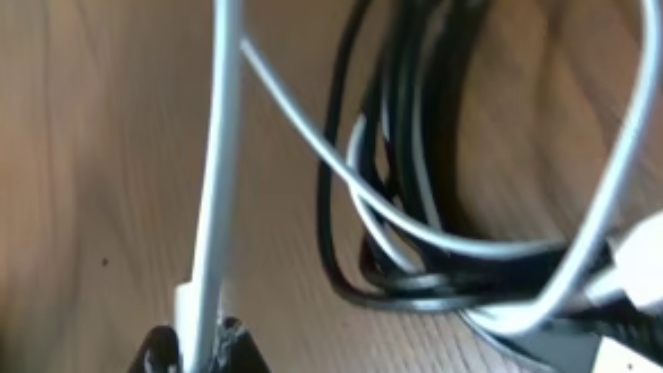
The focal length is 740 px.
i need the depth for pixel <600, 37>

18.5 cm

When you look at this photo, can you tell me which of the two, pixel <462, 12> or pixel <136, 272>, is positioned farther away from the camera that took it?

pixel <136, 272>

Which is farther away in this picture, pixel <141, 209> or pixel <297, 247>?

pixel <141, 209>

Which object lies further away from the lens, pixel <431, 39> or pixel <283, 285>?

pixel <283, 285>

